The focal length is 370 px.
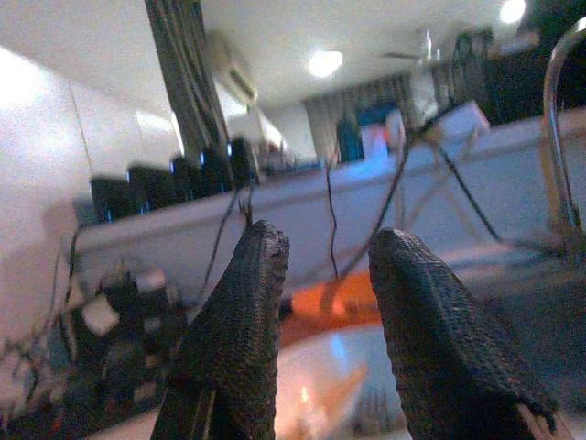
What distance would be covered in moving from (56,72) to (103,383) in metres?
0.727

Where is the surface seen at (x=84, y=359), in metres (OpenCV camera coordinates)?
(-0.354, 0.236, 0.614)

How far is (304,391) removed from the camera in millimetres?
299

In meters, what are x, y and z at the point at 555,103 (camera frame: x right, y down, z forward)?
(0.393, -0.176, 0.549)

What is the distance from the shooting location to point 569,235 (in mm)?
543

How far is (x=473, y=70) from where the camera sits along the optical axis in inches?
29.69

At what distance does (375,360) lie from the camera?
12.40 inches

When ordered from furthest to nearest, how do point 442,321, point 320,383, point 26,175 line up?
point 26,175, point 320,383, point 442,321

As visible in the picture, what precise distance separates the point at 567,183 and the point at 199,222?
24.25 inches

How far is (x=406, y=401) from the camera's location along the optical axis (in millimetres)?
71

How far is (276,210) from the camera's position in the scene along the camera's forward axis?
66.1 cm

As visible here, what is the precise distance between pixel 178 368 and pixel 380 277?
51mm

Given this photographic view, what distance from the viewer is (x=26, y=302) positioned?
619 millimetres

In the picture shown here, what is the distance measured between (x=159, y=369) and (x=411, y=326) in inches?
18.29

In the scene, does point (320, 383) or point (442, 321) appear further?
point (320, 383)

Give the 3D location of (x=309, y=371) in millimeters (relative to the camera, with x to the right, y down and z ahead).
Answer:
(12, 130, 313)

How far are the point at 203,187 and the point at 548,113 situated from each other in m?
0.614

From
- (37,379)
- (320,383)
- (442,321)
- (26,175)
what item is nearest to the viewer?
(442,321)

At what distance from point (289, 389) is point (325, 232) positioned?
1.227 feet

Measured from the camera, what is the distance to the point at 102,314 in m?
0.580

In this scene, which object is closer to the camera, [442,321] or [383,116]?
[442,321]

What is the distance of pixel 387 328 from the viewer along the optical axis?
0.083 meters

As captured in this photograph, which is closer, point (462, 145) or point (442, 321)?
point (442, 321)
